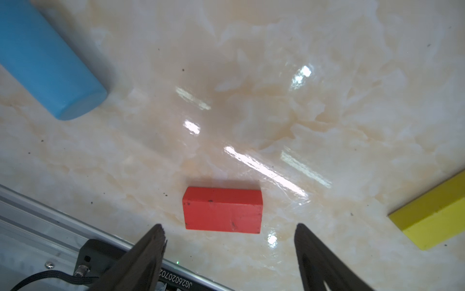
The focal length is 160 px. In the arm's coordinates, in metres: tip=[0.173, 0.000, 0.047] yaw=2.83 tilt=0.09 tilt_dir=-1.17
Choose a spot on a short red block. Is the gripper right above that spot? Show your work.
Short red block: at (218, 209)
Spot straight below the gripper: (232, 198)
Error right in the picture ≈ -0.011 m
Error up in the picture ≈ -0.009 m
Picture right, in the arm's axes = (cos(yaw), sin(yaw)) = (cos(2.83), sin(2.83)) = (-0.952, 0.307)
Picture up, in the arm's axes = (-sin(yaw), cos(yaw)) = (-0.307, -0.952)
Move = error right × picture right + error up × picture up = -0.011 × (-0.952, 0.307) + (-0.009) × (-0.307, -0.952) = (0.013, 0.005) m
New position = tip + move = (0.173, 0.000) + (0.013, 0.005) = (0.186, 0.005) m
Length of the move = √(0.013² + 0.005²) = 0.014 m
Lined up (within 0.02 m)? 0.014 < 0.02, so yes
